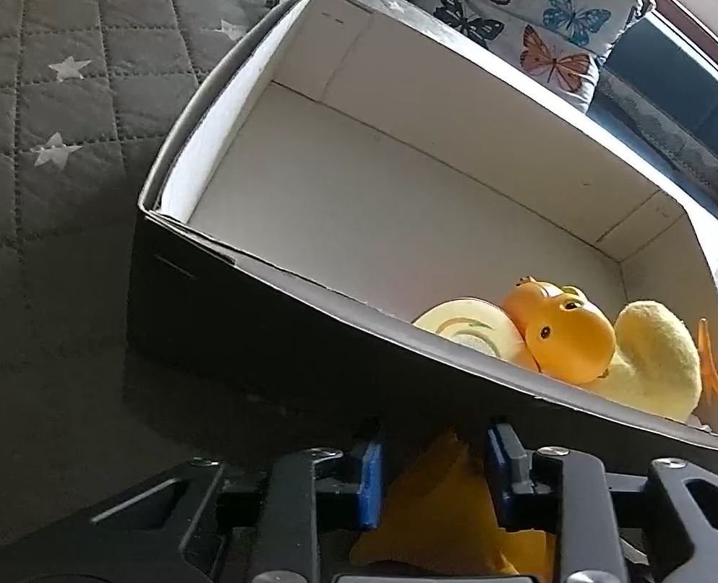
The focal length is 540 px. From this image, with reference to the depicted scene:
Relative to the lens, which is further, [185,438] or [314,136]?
[314,136]

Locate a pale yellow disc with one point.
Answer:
[466,328]

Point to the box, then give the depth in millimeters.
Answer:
(318, 292), 141 millimeters

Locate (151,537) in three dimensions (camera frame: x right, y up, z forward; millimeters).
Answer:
(-32, -36, 70)

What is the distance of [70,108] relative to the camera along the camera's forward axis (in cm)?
23.3

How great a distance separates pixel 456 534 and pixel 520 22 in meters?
1.52

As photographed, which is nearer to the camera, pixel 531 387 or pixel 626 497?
pixel 626 497

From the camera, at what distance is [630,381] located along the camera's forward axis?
0.690 feet

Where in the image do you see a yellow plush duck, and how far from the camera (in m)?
[658,364], 0.216 m

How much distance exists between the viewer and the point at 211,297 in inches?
5.66

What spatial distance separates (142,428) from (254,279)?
0.08 meters

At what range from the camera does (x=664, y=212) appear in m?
0.31

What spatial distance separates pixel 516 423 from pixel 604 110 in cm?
175.5

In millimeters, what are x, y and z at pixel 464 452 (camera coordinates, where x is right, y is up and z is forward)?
(30, -46, 148)

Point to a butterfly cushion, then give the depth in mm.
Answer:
[528, 3], 1314 mm

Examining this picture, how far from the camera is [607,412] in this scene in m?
0.16

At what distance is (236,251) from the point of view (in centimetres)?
13.6

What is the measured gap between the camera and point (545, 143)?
0.30 metres

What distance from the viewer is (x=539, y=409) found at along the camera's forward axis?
157 mm

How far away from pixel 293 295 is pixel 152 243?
1.58 inches
